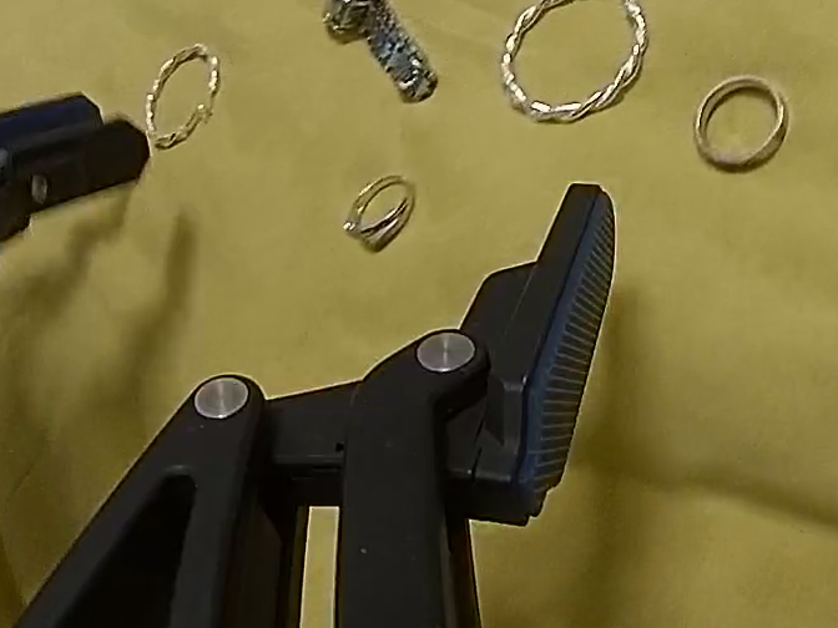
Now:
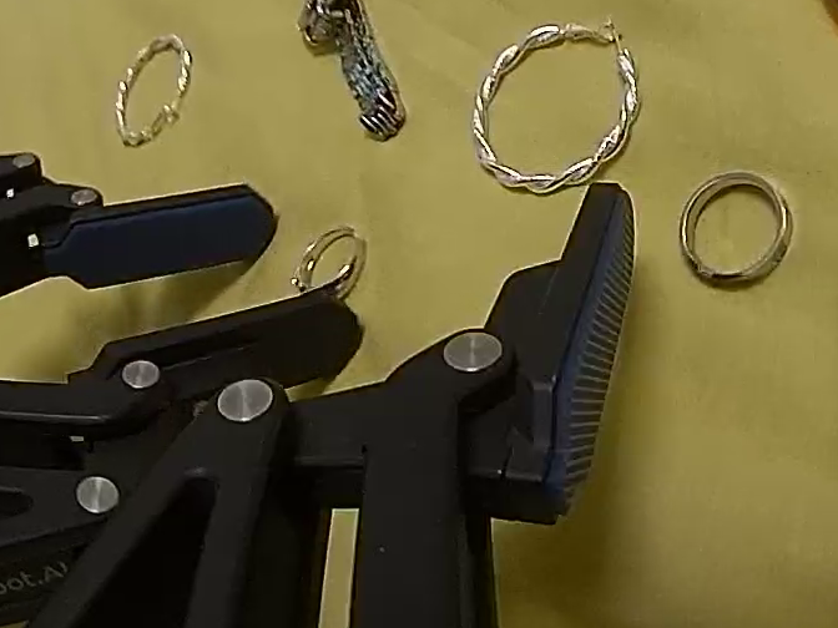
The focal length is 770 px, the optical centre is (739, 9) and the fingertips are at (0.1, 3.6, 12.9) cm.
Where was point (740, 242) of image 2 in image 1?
[746, 134]
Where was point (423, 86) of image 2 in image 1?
[451, 51]
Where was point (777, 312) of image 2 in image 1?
[786, 183]
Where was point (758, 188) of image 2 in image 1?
[758, 89]
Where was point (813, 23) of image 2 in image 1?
out of view
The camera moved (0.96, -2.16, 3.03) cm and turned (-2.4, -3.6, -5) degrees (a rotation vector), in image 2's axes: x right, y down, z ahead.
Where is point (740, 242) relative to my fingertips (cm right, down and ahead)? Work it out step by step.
Match in image 1: (746, 134)
Lens distortion: small
Without the rotation = (746, 134) rotated by (2.4, 3.6, 5) degrees = (785, 104)
Shift in y = 104 − 242 = -138 px
Pixels from centre = 104 − 9 = 95 px
Depth = (focal length × move down − pixels from centre × move ahead) ÷ shift = (770 × (-2.16) − 95 × 3.03) ÷ (-138) = (-1663.2 − 287.85) ÷ (-138) = -1951.05 ÷ (-138) = 14.1 cm
Right of the camera = (x − centre x) × depth ÷ focal length = (740 − 739) × 14.1 ÷ 770 = 0.0 cm
Down from the camera = (y − centre y) × depth ÷ focal length = (242 − 9) × 14.1 ÷ 770 = 4.3 cm
Offset = (right, down, depth) − fingertips = (0.0, 4.3, 14.1) − (0.1, 3.6, 12.9) = (-0.1, 0.7, 1.2) cm
Between the fingers? maybe
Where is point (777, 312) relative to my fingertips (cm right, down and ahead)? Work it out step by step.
Match in image 1: (786, 183)
Lens distortion: too large to triangulate
Estimated depth ≈ 12.2 cm
Right of the camera ≈ 0.6 cm
Down from the camera ≈ 5.1 cm
Offset = (right, down, depth) − fingertips = (0.6, 5.1, 12.2) − (0.1, 3.6, 12.9) = (0.5, 1.5, -0.7) cm
Between the fingers? maybe
